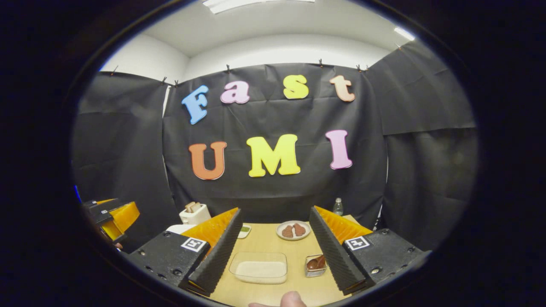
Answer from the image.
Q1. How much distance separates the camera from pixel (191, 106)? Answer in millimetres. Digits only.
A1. 918

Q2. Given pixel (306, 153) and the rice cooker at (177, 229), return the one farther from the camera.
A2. pixel (306, 153)

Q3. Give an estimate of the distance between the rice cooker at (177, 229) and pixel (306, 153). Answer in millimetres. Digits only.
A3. 964

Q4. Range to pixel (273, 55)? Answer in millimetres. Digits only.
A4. 1088

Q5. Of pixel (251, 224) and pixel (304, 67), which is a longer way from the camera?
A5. pixel (304, 67)

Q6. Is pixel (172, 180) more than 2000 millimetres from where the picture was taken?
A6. No.

